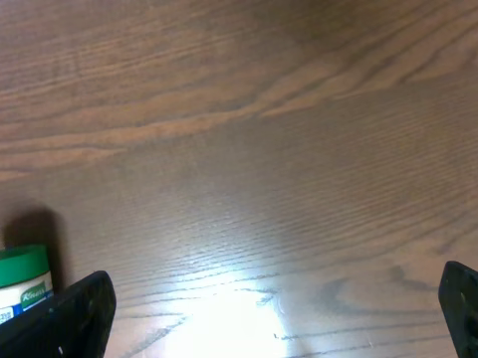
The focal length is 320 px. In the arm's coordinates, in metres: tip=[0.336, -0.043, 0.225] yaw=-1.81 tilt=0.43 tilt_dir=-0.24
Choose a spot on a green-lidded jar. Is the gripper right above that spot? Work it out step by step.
Green-lidded jar: at (4, 277)
Spot straight below the gripper: (271, 212)
Gap right in the image: about -0.229 m
Gap up in the image: about -0.052 m
Image right, in the arm's axes = (cos(yaw), sin(yaw)) = (cos(-1.81), sin(-1.81)) = (-0.237, -0.972)
Image up, in the arm's axes = (-sin(yaw), cos(yaw)) = (0.972, -0.237)
Move = gap right * image right + gap up * image up = -0.229 * (-0.237, -0.972) + (-0.052) * (0.972, -0.237) = (0.004, 0.235) m
Goal = tip + move = (0.336, -0.043) + (0.004, 0.235) = (0.340, 0.192) m
Length of the move = sqrt(0.004^2 + 0.235^2) = 0.235 m
Lined up (within 0.02 m)? 0.235 >= 0.02, so no
